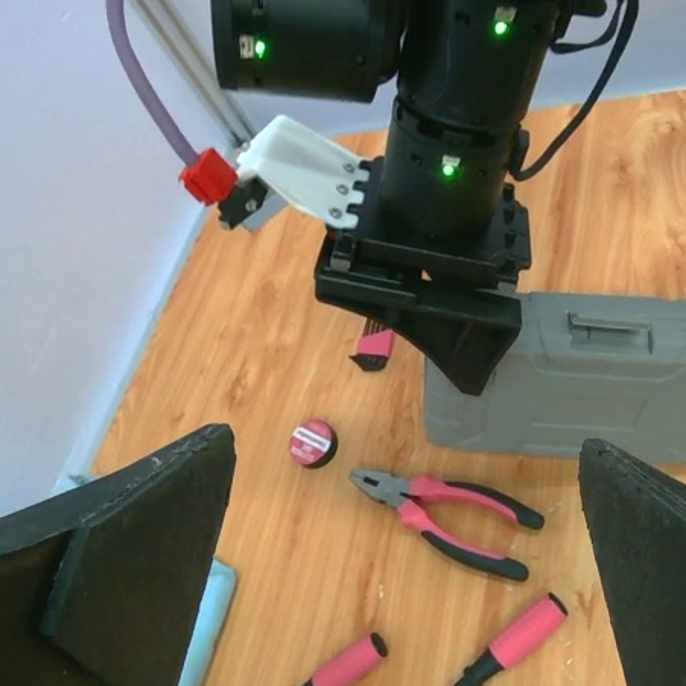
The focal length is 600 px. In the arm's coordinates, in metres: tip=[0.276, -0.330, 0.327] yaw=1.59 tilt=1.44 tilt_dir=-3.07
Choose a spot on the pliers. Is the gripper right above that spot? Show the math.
Pliers: at (402, 493)
Where the gripper would land: (575, 631)
Offset right in the image ≈ -0.119 m
Offset up in the image ≈ 0.101 m
Image right, in the arm's axes = (cos(yaw), sin(yaw)) = (cos(1.59), sin(1.59)) = (-0.019, 1.000)
Image up, in the arm's axes = (-sin(yaw), cos(yaw)) = (-1.000, -0.019)
Move = offset right × image right + offset up × image up = -0.119 × (-0.019, 1.000) + 0.101 × (-1.000, -0.019) = (-0.099, -0.121) m
Target = tip + move = (0.276, -0.330) + (-0.099, -0.121) = (0.177, -0.451) m
Length of the move = √((-0.099)² + (-0.121)²) = 0.156 m
Lined up (within 0.02 m)? 0.156 ≥ 0.02, so no
